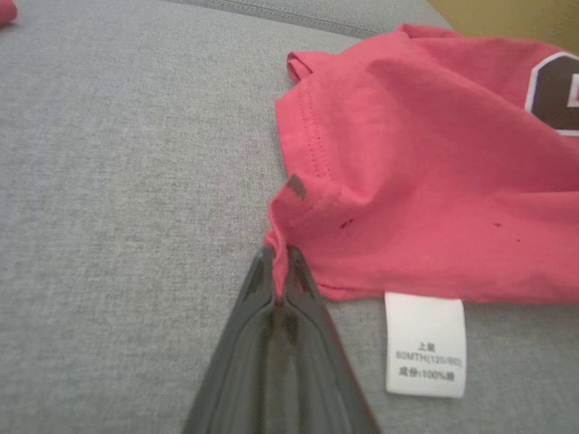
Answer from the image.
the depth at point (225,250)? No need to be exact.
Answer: The z-distance from the camera to point (225,250) is 0.10 m.
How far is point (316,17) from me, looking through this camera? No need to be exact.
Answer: Along the camera's viewing axis, point (316,17) is 0.43 m out.
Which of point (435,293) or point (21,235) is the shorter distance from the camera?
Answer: Of the two, point (435,293) and point (21,235), the one nearest the camera is point (21,235).
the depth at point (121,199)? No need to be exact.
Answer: The depth of point (121,199) is 0.10 m.
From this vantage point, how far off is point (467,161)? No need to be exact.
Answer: As far as I can tell, point (467,161) is 0.14 m from the camera.
